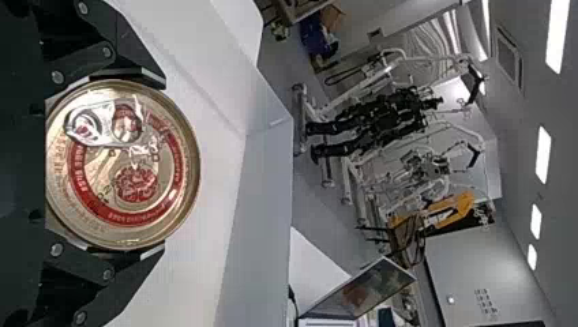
Prompt: Compute the depth of pixel (344, 179) in camera coordinates. I need it in centimeters.
Response: 390

Prompt: pixel (559, 176) further than 800 centimeters from cam
Return a boolean.
Response: False

Prompt: What distance is pixel (202, 67) from the camera at? I need it in centimeters.
Response: 39

Prompt: How much farther off is pixel (341, 206) than pixel (218, 265)? I need it in centimeters.
Response: 328

Prompt: Which one is more in the foreground, pixel (348, 123) or pixel (535, 126)?
Response: pixel (348, 123)

Prompt: Estimate the distance that separates pixel (559, 176) and pixel (344, 179). I need it in centimeters.
Response: 297

